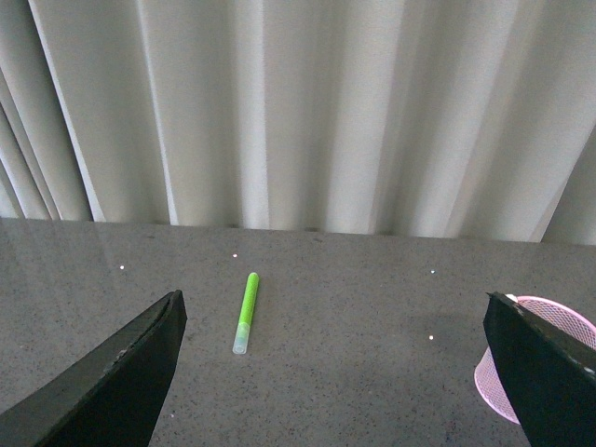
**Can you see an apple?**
No.

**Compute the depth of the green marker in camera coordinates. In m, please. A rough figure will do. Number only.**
0.47

